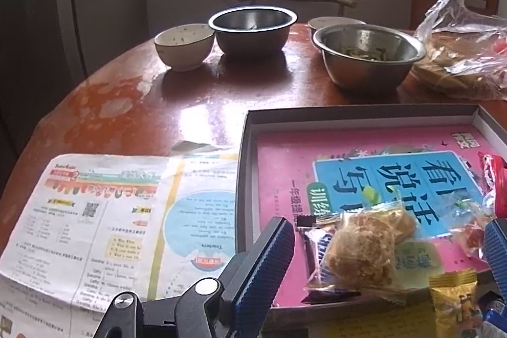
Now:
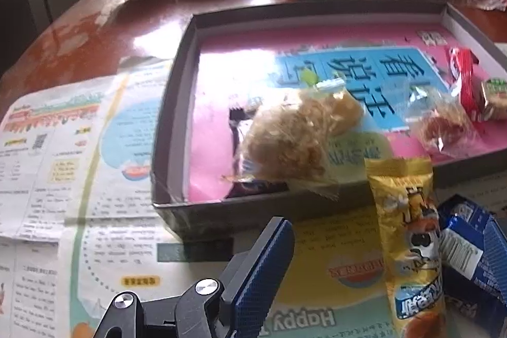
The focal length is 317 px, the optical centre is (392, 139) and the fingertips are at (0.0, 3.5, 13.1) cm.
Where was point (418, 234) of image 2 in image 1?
[467, 330]
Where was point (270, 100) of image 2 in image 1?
[336, 212]
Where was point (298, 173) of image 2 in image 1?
[372, 284]
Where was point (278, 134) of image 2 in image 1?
[356, 254]
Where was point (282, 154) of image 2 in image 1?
[360, 270]
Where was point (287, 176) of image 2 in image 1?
[363, 286]
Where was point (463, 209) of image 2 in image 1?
[497, 304]
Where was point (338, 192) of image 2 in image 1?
[405, 299]
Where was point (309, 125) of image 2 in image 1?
[382, 247]
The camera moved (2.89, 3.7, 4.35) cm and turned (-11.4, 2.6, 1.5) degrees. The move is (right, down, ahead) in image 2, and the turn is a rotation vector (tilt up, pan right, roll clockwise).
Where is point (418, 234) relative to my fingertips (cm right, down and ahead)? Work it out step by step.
In image 1: (467, 330)
Lens distortion: too large to triangulate
Estimated depth ≈ 14.7 cm
Right of the camera ≈ 1.3 cm
Down from the camera ≈ 4.6 cm
From the fingertips = (right, down, depth) − fingertips = (1.3, 4.6, 14.7) − (0.0, 3.5, 13.1) = (1.3, 1.1, 1.6) cm
Between the fingers? maybe
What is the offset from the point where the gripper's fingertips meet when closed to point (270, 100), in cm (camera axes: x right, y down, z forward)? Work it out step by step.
In image 1: (336, 212)
Lens distortion: too large to triangulate
Estimated depth ≈ 16.6 cm
Right of the camera ≈ -6.8 cm
Down from the camera ≈ -2.1 cm
From the fingertips = (right, down, depth) − fingertips = (-6.8, -2.1, 16.6) − (0.0, 3.5, 13.1) = (-6.8, -5.6, 3.5) cm
Between the fingers? no
